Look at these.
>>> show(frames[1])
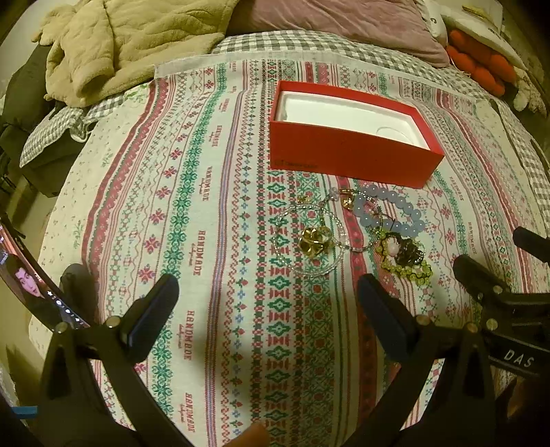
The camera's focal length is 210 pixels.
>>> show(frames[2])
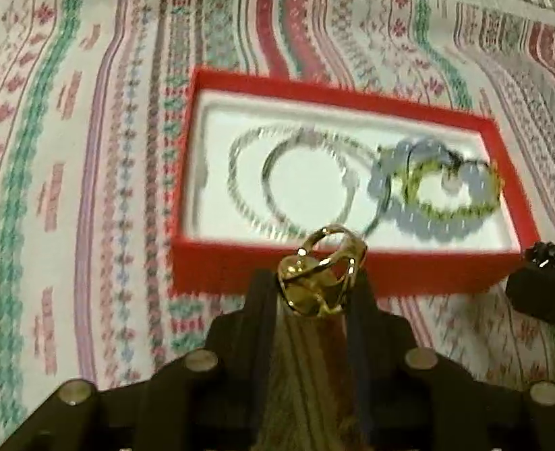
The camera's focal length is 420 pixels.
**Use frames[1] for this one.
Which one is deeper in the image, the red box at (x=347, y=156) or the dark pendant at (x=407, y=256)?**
The red box.

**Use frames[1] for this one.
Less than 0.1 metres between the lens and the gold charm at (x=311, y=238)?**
No.

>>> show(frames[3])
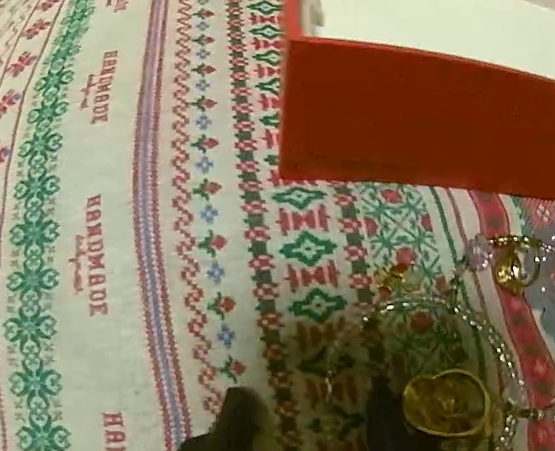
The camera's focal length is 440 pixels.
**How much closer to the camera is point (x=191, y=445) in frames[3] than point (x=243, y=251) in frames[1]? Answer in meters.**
0.083 metres.

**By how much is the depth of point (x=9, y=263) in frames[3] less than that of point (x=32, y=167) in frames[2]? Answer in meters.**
0.070 metres.

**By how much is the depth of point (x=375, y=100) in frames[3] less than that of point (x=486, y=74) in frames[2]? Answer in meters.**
0.207 metres.

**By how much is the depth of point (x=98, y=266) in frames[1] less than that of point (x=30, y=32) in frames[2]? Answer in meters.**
0.082 metres.

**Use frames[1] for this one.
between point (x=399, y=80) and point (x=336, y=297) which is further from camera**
Point (x=399, y=80).

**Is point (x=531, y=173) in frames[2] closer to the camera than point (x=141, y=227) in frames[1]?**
No.

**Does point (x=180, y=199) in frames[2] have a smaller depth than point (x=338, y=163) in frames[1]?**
Yes.

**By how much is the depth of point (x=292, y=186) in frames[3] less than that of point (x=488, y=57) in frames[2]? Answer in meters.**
0.206 metres.

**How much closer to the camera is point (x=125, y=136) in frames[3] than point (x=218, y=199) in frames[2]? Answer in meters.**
0.033 metres.

